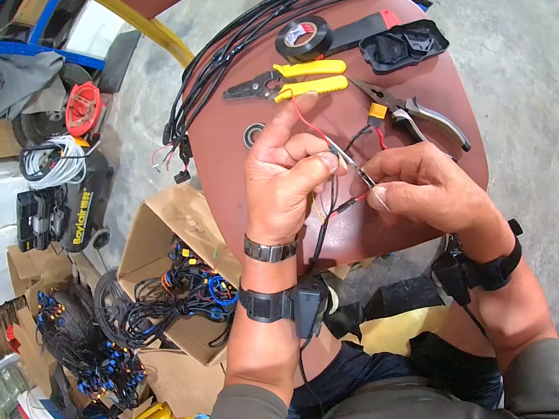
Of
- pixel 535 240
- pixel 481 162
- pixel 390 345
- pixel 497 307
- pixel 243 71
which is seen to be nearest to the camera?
pixel 497 307

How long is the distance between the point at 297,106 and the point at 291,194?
0.078 metres

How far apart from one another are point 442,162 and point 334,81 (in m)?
0.166

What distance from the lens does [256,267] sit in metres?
0.263

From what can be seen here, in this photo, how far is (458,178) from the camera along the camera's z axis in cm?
17.5

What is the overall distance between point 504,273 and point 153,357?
136.8 cm

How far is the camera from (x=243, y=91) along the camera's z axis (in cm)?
31.4

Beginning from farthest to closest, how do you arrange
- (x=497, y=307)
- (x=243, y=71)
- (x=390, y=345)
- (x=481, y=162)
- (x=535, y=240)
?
(x=535, y=240) > (x=390, y=345) > (x=243, y=71) > (x=481, y=162) > (x=497, y=307)

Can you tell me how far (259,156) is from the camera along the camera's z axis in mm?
231

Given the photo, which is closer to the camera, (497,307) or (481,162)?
(497,307)

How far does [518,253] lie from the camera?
0.579 ft

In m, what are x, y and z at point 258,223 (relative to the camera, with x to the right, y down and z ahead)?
(-0.020, 0.013, 0.240)

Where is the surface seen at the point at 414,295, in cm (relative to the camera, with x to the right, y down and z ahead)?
(37.4, 24.1, 61.5)

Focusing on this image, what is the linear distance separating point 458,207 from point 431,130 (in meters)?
0.126

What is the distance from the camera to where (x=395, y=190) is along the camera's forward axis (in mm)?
182

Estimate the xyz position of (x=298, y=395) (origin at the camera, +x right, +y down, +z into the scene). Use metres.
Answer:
(0.023, 0.323, 0.360)

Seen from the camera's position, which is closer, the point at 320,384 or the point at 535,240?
the point at 320,384

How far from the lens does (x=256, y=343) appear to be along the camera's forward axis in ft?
0.921

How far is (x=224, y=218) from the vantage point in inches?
13.87

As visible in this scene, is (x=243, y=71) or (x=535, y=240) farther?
(x=535, y=240)

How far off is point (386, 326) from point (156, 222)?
2.362 ft

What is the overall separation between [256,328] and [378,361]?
1.025 ft

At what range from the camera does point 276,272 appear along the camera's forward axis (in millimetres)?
268
